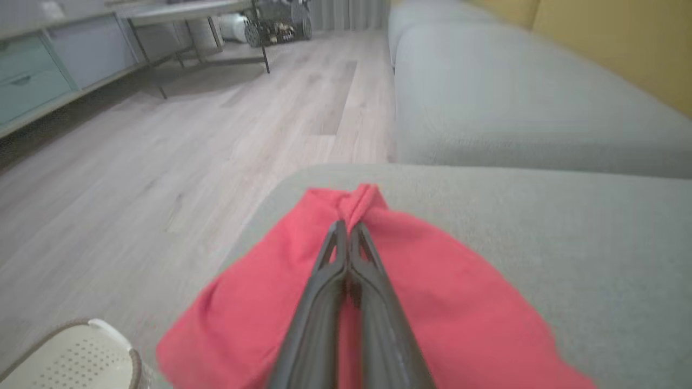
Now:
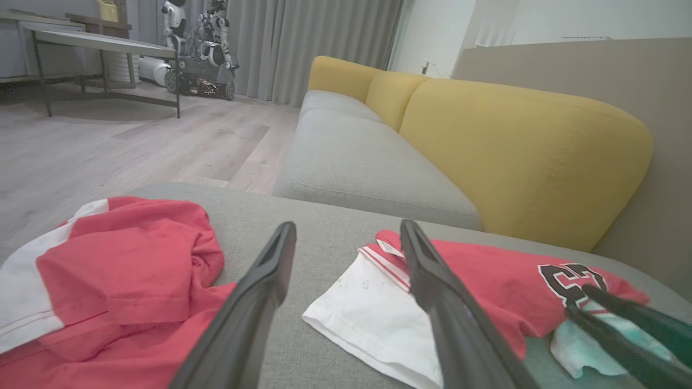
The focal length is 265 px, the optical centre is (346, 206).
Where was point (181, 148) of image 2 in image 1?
[281, 106]
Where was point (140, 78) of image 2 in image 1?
[224, 39]
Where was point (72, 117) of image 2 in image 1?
[183, 95]
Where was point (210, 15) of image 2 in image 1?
out of view
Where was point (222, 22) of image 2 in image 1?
out of view
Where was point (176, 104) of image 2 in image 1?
[263, 58]
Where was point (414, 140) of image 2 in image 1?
[563, 39]
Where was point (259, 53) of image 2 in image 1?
out of view
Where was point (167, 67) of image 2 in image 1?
[245, 20]
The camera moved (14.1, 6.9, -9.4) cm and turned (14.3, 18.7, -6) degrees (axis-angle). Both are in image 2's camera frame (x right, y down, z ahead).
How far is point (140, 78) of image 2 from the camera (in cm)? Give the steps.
Same point in image 1: (224, 39)
Lens distortion: too large to triangulate
Depth: about 281.7 cm
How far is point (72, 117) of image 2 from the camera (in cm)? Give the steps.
Same point in image 1: (183, 95)
Lens distortion: too large to triangulate
Depth: about 150.5 cm
